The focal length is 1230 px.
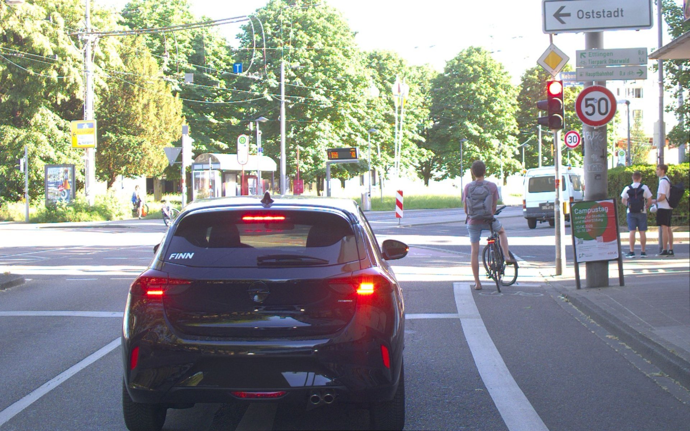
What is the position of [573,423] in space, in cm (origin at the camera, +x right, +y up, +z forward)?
(149, -136, 795)

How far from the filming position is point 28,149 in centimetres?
5967

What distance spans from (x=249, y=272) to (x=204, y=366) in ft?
1.95

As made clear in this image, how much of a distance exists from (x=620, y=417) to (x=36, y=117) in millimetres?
56750

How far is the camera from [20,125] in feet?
194

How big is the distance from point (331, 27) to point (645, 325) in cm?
6366

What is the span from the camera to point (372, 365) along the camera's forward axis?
6.99 meters

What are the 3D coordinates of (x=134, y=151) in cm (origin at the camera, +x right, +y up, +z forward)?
(-1077, 310, 6362)

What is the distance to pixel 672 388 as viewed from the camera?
9422mm

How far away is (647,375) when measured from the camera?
994 centimetres

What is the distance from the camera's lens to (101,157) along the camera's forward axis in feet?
183

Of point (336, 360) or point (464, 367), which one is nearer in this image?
point (336, 360)

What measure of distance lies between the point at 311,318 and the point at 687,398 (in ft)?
11.3

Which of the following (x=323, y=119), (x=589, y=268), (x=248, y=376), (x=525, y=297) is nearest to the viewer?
(x=248, y=376)

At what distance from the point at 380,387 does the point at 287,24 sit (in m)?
69.9

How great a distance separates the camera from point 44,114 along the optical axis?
197 ft

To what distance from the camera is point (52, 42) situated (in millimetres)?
57546

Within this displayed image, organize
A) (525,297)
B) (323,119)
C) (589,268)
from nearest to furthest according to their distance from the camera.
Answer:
1. (525,297)
2. (589,268)
3. (323,119)

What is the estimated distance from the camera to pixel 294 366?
690 cm

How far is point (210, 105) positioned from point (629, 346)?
221 ft

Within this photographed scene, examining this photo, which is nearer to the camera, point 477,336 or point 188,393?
point 188,393

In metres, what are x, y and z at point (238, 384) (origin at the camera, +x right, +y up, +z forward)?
(-0.59, -0.97, 6.90)

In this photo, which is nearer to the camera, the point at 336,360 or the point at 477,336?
the point at 336,360
